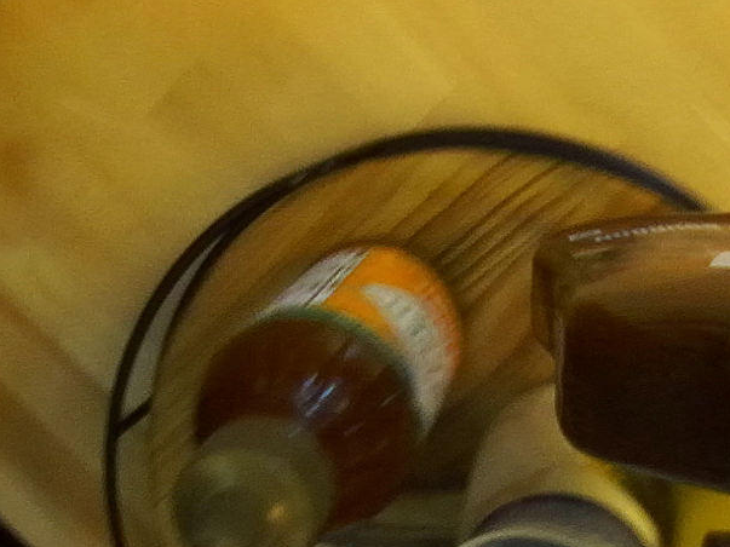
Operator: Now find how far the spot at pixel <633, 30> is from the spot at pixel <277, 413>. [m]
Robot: The straight-line distance between the spot at pixel <277, 413> and the spot at pixel <633, 30> is 0.184 meters.
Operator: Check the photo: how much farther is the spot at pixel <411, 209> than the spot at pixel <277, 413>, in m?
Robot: The camera's distance to the spot at pixel <411, 209> is greater than its distance to the spot at pixel <277, 413> by 0.111 meters.
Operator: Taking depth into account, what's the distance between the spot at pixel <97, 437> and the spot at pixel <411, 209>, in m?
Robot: The 3D distance between the spot at pixel <97, 437> and the spot at pixel <411, 209> comes to 0.156 meters.
